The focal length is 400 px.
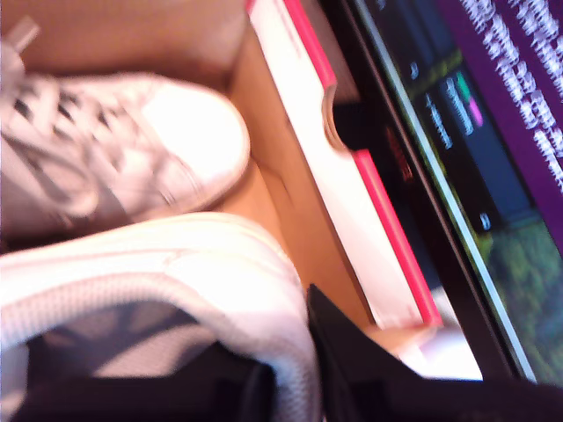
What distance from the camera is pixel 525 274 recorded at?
0.177 meters

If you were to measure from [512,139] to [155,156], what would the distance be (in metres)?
0.169

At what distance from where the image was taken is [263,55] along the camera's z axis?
0.787ft

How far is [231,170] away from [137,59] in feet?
0.278

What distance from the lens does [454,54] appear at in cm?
18.1

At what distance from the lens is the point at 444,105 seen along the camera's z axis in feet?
0.623

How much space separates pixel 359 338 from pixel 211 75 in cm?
22.9

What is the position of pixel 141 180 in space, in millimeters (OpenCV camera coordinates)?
(-74, -16, 204)

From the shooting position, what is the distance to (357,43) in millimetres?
213

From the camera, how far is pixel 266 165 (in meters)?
0.272

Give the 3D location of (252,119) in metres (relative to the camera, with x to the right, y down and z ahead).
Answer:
(-0.023, -0.062, 0.270)

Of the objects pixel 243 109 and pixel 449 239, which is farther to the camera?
pixel 243 109

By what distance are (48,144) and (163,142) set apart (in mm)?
64

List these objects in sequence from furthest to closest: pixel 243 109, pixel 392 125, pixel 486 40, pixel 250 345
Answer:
pixel 243 109 → pixel 392 125 → pixel 486 40 → pixel 250 345

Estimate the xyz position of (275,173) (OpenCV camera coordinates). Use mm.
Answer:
(-7, -25, 262)

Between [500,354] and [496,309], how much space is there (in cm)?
2.1

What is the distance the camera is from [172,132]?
226mm

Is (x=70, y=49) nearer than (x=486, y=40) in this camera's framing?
No

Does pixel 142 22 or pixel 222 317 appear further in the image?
pixel 142 22

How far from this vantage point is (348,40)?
0.716 feet

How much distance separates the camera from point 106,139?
0.190 metres

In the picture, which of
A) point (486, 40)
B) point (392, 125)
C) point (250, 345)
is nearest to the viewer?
point (250, 345)

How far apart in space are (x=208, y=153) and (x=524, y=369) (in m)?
0.195
